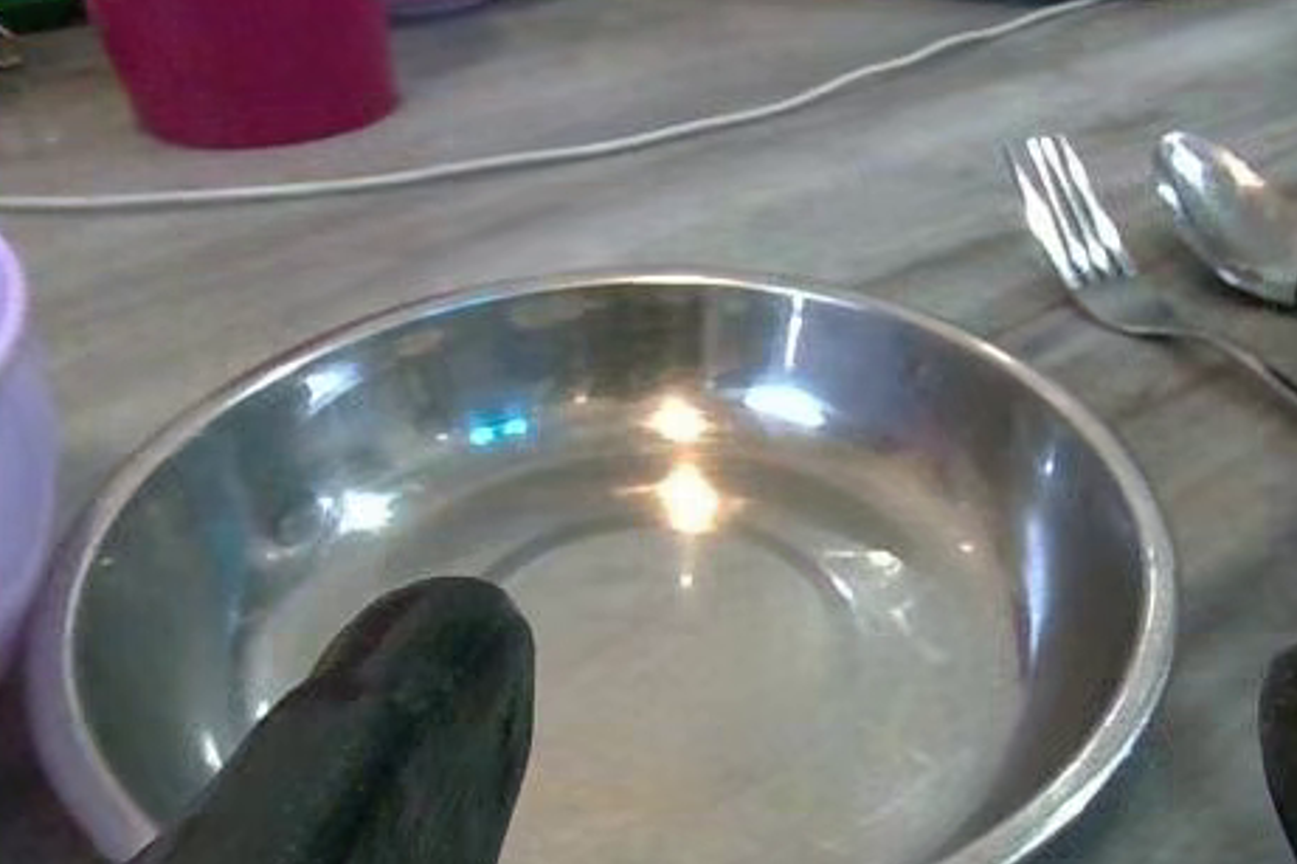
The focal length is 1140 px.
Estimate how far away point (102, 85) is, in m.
0.40
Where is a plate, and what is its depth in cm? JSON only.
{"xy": [673, 617], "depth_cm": 19.9}
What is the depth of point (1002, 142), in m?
0.39
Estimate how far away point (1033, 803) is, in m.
0.14
